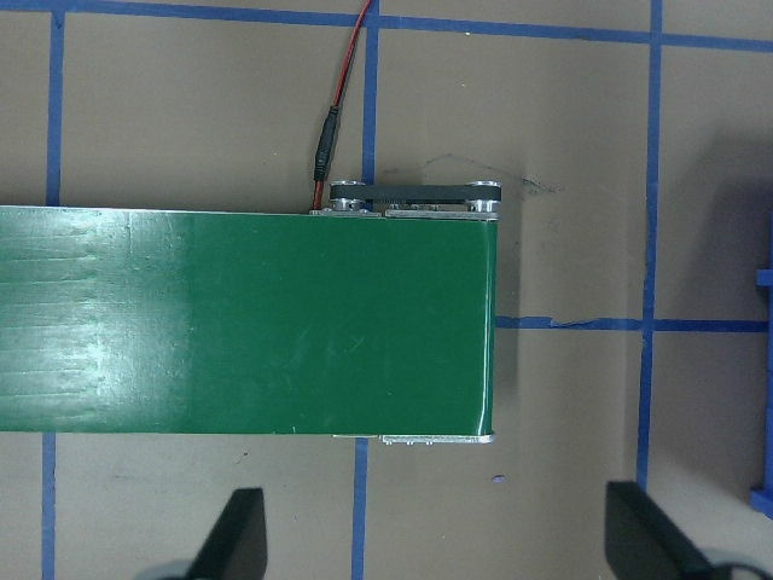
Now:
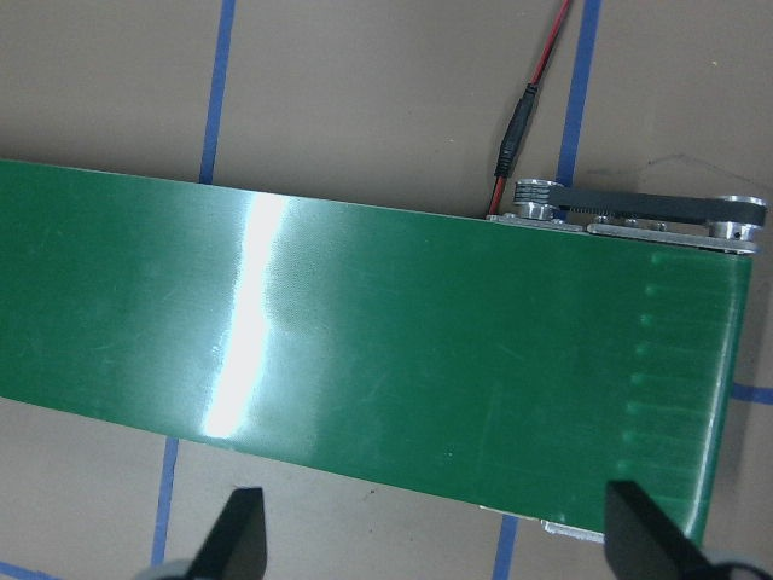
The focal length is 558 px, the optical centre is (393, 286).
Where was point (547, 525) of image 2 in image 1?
[385, 437]
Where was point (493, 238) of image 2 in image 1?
[317, 228]
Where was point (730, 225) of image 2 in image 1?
[479, 202]
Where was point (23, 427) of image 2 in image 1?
out of view
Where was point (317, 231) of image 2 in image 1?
[170, 237]
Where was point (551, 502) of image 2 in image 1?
[384, 420]
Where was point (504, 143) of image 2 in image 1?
[317, 153]
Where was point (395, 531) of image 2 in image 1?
[269, 482]
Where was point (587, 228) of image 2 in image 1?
[384, 214]
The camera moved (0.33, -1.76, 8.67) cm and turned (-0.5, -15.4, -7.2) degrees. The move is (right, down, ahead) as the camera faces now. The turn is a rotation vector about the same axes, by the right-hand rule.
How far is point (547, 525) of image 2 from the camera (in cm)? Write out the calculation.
Match in image 1: (385, 437)
Lens distortion: small
With the camera's turn undone = (385, 437) rotated by (0.5, 15.4, 7.2) degrees = (518, 443)
Disparity in y = 443 - 525 = -82 px
Pixels from centre = 443 - 286 = 157 px
Depth = (focal length × move down - pixels from centre × move ahead) / disparity = (558 × (-1.76) - 157 × 8.67) / (-82) = (-982.08 - 1361.19) / (-82) = -2343.27 / (-82) = 28.6 cm
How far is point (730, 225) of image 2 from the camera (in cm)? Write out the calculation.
Match in image 1: (479, 202)
Lens distortion: small
With the camera's turn undone = (479, 202) rotated by (0.5, 15.4, 7.2) degrees = (655, 212)
Disparity in x = 655 - 730 = -75 px
Pixels from centre = 655 - 393 = 262 px
Depth = (focal length × move right - pixels from centre × move ahead) / disparity = (558 × 0.33 - 262 × 8.67) / (-75) = (184.14 - 2271.54) / (-75) = -2087.4 / (-75) = 27.8 cm
